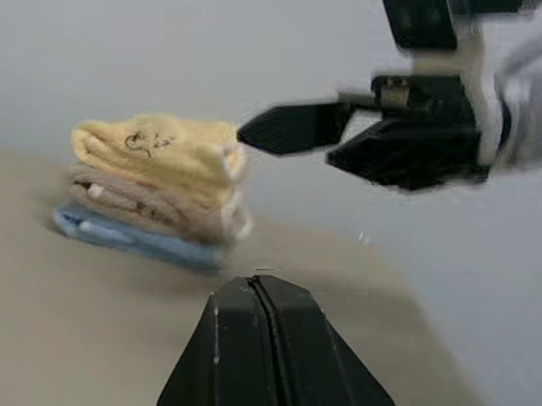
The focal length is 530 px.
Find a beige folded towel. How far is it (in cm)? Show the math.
Location: (159, 200)
Opposite edges: (71, 192), (250, 221)
Size in pixels = sqrt((250 - 71)^2 + (221 - 192)^2) = 181 px
Actual size: about 17.8 cm
Distance = focal length * actual size / size in pixels = 530 * 17.8 / 181 = 52.1 cm
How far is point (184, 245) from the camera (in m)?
0.48
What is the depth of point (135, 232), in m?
0.47
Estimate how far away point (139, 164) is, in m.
0.51
